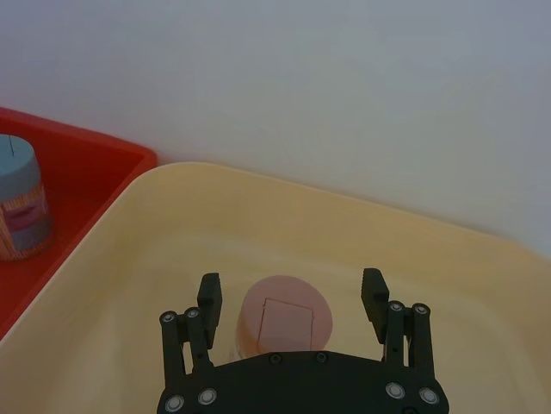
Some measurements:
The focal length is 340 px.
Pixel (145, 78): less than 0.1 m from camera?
no

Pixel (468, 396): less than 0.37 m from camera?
yes

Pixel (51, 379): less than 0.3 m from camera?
yes

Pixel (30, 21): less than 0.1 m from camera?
no

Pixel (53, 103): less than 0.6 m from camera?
yes

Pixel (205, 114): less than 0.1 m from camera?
no

